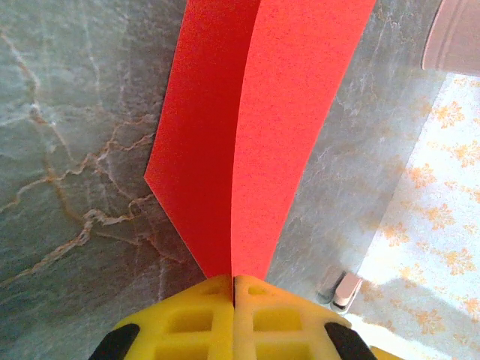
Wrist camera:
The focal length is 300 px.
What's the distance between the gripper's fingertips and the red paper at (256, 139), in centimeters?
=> About 5.4 cm.
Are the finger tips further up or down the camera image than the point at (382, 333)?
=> Up.
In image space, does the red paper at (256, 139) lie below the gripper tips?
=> No.
